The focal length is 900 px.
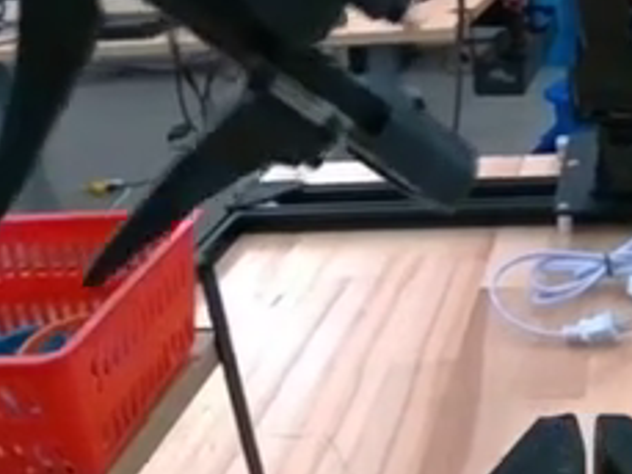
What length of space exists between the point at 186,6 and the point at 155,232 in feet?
0.212

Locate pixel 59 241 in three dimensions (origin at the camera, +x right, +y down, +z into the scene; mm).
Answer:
(-104, 3, 405)

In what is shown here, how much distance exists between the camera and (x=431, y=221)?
0.831m

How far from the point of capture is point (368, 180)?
0.931m

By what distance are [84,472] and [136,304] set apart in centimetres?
6.0

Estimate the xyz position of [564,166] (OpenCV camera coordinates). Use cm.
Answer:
(23.5, -6.8, 82.8)

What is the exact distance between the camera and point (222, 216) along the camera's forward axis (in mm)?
903

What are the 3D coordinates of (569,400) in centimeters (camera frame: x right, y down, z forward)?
(16.0, 10.4, 54.3)

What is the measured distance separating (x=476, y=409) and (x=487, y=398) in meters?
0.013

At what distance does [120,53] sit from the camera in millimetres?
2298

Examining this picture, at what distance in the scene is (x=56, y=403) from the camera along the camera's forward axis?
0.306 metres

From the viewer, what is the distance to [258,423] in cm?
59.5

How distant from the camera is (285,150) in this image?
27.3 cm

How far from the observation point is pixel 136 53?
7.490 ft

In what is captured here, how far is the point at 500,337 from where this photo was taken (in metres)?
0.631

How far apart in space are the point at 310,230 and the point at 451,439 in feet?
1.233

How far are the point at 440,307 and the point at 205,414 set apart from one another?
0.633 feet
